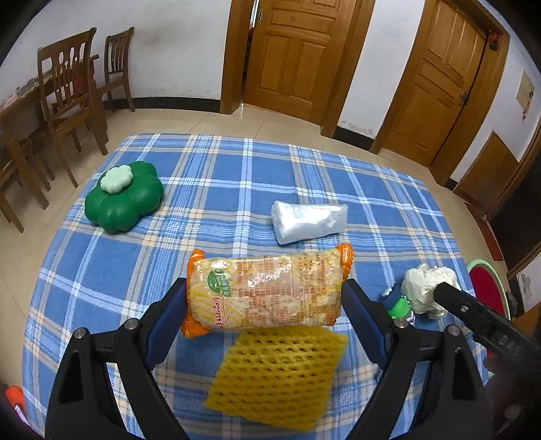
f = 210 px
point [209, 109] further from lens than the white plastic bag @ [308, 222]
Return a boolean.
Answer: True
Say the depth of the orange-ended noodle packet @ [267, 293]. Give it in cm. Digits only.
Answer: 10.5
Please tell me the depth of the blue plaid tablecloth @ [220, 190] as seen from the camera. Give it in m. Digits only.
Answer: 0.225
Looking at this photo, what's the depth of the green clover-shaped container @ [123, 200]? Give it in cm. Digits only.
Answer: 16.4
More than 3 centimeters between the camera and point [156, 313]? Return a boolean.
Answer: True
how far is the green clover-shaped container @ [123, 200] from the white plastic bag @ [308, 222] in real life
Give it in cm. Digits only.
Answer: 17.6
